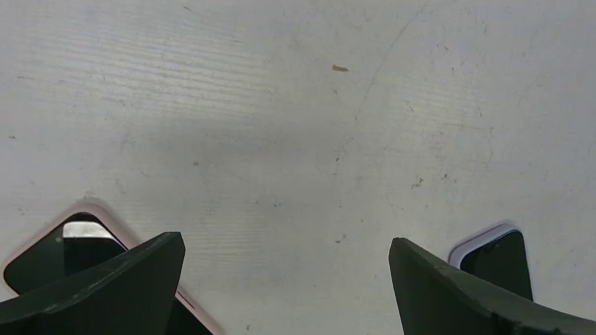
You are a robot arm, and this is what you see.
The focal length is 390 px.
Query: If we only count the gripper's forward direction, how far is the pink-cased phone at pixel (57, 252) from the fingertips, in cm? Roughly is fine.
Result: 5 cm.
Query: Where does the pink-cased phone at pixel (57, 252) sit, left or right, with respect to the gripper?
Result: Left.
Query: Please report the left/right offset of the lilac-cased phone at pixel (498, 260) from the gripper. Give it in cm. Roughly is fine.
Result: Right by 19 cm.
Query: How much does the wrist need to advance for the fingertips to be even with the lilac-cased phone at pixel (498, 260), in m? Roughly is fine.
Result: 0.10 m.
